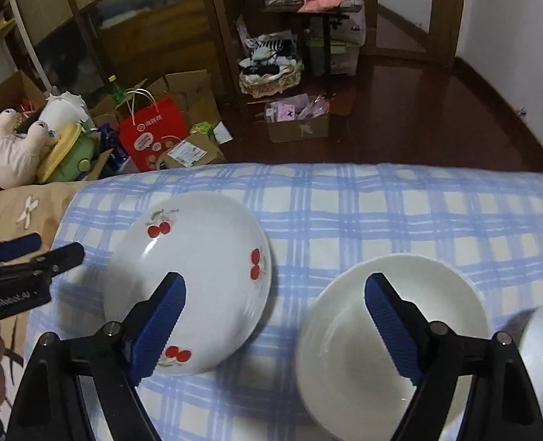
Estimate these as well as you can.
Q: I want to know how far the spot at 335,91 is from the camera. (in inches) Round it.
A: Roughly 44 in from the viewpoint.
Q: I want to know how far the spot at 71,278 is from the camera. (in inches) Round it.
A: Roughly 10 in from the viewpoint.
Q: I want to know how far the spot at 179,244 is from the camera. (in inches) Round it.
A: Roughly 10 in from the viewpoint.
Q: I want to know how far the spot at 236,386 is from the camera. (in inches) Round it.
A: Roughly 7 in from the viewpoint.
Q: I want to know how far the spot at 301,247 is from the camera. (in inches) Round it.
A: Roughly 9 in from the viewpoint.
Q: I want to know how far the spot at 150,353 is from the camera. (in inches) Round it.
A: Roughly 3 in from the viewpoint.
